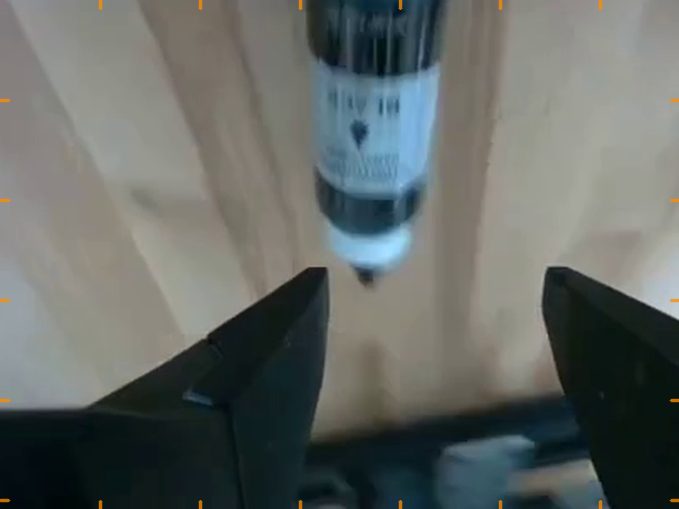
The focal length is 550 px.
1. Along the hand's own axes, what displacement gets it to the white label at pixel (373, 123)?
17 mm left, then 25 mm up, then 43 mm forward.
